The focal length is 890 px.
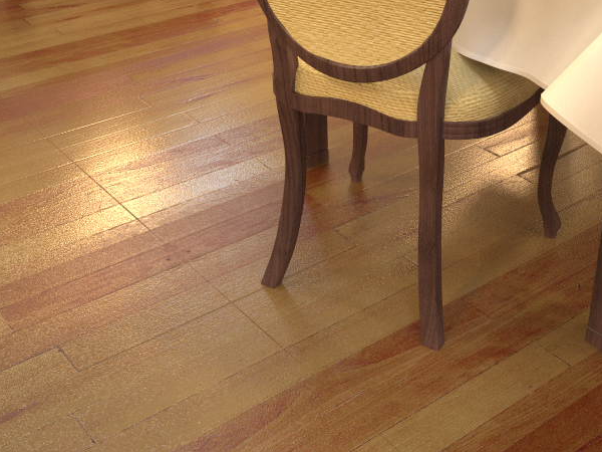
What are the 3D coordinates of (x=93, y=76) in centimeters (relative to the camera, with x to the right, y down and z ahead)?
(-64, -46, 277)

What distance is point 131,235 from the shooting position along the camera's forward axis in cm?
198

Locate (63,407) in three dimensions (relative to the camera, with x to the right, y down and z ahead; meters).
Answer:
(-0.39, 0.30, 1.53)

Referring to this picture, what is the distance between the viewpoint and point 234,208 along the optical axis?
2062mm

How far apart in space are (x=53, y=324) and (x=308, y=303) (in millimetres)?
482

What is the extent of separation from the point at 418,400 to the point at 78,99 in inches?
61.1

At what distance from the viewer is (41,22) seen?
323 cm

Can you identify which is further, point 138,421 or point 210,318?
point 210,318

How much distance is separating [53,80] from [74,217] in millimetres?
857

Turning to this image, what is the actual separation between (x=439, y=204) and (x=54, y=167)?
114cm

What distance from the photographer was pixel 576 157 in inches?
87.1

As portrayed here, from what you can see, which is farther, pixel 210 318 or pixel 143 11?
pixel 143 11

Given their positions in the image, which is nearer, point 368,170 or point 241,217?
point 241,217

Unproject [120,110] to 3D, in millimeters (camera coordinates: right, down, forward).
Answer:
(-512, -328, 2547)

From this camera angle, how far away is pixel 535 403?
149 centimetres

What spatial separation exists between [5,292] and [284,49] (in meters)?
0.76

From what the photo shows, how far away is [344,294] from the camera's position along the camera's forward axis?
1764 millimetres

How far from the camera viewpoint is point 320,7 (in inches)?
56.4

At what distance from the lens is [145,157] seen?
7.54 ft

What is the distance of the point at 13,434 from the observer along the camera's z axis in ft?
4.87

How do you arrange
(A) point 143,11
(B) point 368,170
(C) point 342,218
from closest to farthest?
(C) point 342,218, (B) point 368,170, (A) point 143,11

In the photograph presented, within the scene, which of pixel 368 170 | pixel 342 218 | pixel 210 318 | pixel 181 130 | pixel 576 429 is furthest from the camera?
pixel 181 130

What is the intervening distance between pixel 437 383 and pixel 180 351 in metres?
0.47
